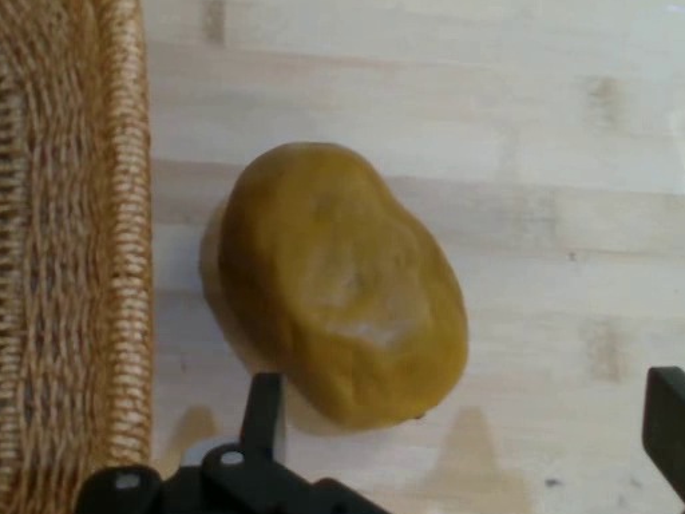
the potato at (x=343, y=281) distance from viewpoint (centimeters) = 22.4
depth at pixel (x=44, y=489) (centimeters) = 23.5
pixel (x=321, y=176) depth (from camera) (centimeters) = 23.5
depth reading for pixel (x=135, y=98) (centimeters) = 21.0
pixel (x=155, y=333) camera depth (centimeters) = 26.3
